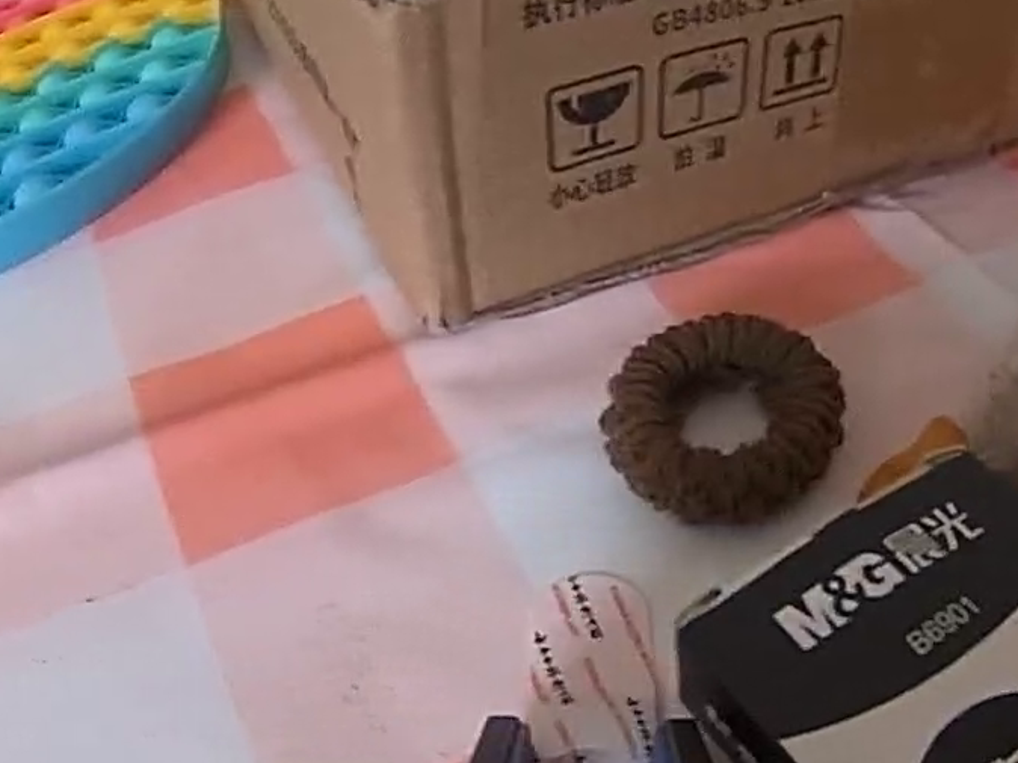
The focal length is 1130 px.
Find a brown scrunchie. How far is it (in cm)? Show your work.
Pixel: (695, 482)
Edges: (647, 341), (801, 495)
Apparent span = √((801 - 647)² + (495 - 341)²) = 218 px
Actual span ≈ 4.1 cm
Depth = focal length · actual span / apparent span = 1130 · 4.1 / 218 = 21.3 cm
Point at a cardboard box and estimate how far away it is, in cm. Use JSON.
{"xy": [535, 129], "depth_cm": 20.3}
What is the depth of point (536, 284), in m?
0.232
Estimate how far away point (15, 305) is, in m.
0.247
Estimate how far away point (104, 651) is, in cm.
18.4
